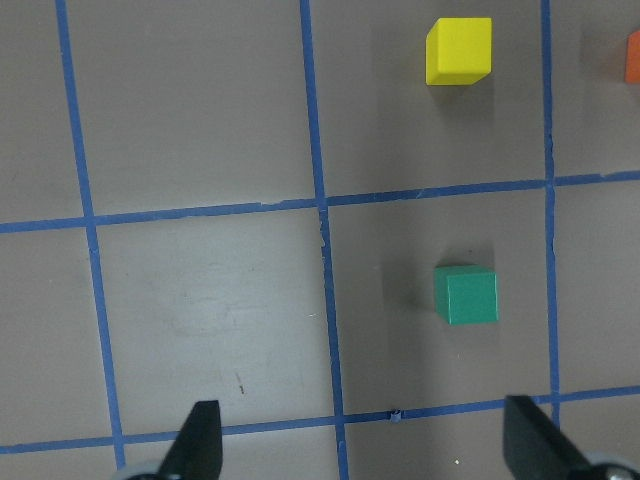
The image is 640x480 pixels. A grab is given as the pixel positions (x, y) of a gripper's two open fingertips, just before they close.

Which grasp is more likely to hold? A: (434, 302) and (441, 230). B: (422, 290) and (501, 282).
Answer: B

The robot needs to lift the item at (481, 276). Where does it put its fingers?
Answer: [[462, 327], [465, 256]]

